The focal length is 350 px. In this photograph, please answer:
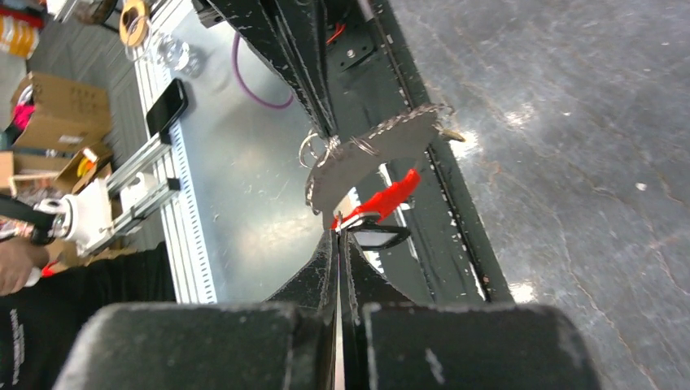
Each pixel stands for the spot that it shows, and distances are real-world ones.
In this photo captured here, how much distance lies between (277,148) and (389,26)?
0.257 meters

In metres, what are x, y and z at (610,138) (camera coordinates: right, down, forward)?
(0.267, -0.057, 0.347)

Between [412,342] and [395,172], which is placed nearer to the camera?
[412,342]

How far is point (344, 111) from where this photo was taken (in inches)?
20.35

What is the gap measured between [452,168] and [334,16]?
0.933ft

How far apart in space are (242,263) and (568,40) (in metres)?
0.567

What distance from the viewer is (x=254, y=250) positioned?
0.606 m

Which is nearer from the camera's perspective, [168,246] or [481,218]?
[481,218]

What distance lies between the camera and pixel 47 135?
2.462m

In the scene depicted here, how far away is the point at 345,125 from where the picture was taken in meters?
0.515

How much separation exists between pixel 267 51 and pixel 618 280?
382 mm

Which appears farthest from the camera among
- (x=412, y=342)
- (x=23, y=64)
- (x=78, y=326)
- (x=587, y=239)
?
(x=23, y=64)

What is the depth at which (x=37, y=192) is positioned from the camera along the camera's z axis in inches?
99.33

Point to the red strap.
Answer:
[386,195]

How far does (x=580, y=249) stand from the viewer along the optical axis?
0.357 meters

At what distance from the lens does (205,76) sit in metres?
0.709

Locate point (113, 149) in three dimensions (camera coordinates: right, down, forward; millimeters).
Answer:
(-1705, -341, 2578)

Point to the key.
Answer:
(366,158)

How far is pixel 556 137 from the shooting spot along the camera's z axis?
0.373 meters
